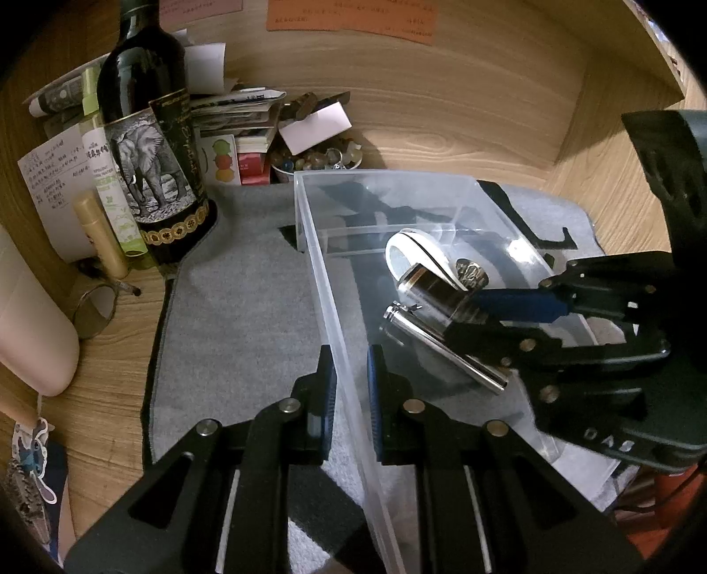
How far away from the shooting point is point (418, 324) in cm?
18.8

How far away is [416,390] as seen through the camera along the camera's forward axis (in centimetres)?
17.0

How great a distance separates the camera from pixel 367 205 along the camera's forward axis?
0.224m

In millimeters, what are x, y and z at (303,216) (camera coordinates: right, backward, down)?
(-30, -160, -42)

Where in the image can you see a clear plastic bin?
[318,265]

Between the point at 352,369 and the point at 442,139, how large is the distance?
36.3 centimetres

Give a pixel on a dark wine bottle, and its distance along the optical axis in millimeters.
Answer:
(150,146), 124 millimeters

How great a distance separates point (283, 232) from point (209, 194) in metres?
0.086

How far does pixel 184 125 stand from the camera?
0.140m

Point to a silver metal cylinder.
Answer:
(446,349)

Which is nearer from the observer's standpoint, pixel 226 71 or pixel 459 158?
pixel 226 71

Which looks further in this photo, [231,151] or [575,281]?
[231,151]

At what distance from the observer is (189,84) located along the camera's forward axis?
15.5 cm

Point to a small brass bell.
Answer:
(473, 272)

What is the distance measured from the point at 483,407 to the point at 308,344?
0.134 meters

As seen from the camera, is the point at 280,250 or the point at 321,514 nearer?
the point at 321,514

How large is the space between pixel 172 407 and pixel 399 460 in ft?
0.517

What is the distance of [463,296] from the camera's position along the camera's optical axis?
0.139 m

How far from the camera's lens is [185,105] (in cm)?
13.1

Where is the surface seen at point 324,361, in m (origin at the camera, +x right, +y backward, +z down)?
(-0.012, -0.105, 0.030)

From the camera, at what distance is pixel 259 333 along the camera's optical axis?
0.188 metres
